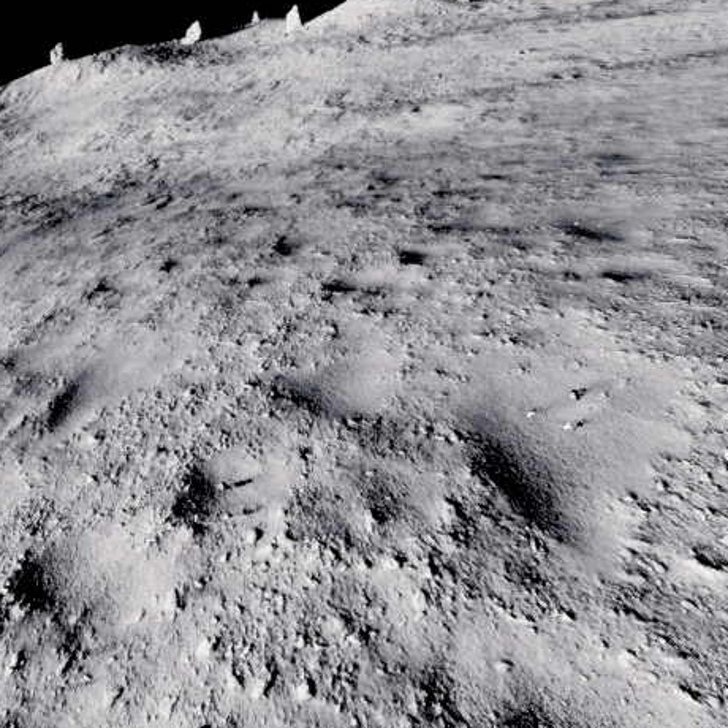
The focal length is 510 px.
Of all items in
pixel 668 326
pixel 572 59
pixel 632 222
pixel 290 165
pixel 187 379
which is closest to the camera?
pixel 668 326

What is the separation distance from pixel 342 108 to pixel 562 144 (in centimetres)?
1631

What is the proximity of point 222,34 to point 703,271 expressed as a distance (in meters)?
83.5

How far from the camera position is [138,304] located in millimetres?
6652

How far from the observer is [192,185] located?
51.0ft

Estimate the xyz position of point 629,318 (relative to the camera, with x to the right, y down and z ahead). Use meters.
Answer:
(2.02, -0.33, 4.12)

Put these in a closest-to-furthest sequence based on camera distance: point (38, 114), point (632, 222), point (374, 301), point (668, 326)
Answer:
point (668, 326) < point (374, 301) < point (632, 222) < point (38, 114)

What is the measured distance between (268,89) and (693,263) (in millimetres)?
35600

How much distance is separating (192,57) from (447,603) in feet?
242

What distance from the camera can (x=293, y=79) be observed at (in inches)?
1386

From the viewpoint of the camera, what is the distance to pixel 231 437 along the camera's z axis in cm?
366

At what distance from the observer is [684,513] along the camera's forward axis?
249cm

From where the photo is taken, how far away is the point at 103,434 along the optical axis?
4.05 meters

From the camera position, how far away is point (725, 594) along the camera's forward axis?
6.99ft

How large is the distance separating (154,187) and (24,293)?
9733mm

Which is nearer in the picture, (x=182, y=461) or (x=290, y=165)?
(x=182, y=461)

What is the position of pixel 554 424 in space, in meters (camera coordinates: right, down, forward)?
(1.15, 0.38, 3.18)

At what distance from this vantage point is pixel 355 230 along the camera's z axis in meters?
7.89

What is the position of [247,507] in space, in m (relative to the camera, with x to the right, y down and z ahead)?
(-0.72, 0.88, 3.01)

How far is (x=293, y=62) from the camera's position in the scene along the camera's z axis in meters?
42.2

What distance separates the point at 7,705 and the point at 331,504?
185 centimetres

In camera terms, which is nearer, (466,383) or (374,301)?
(466,383)

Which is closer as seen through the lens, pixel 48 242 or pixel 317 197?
pixel 317 197
